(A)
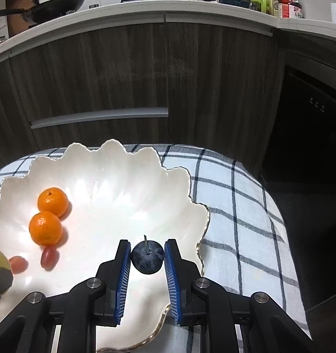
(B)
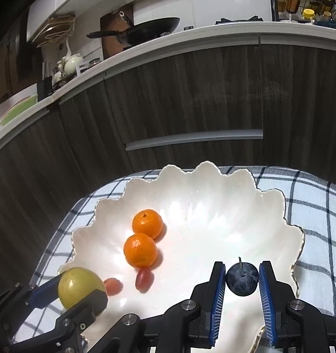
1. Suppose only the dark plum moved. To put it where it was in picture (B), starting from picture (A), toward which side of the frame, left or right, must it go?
right
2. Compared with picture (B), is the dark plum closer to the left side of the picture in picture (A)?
yes
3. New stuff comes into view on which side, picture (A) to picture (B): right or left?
left
